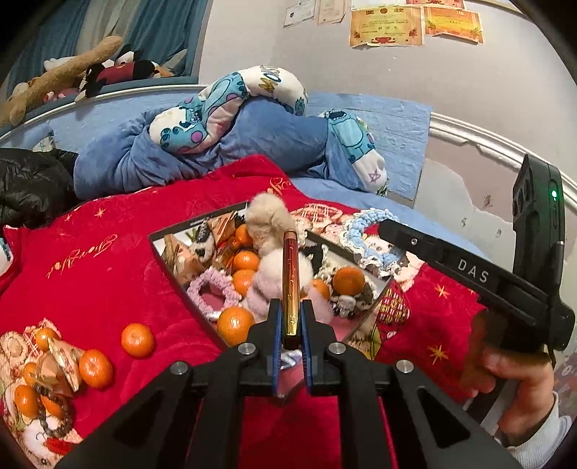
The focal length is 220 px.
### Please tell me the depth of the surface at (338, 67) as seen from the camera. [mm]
781 mm or so.

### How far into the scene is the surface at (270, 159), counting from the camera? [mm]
It's about 655 mm away.

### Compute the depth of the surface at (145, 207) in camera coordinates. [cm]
That's 45.3 cm.

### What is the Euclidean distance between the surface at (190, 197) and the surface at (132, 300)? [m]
I get 0.334 m.

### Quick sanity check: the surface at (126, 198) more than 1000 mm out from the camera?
No

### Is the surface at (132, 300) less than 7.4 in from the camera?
No

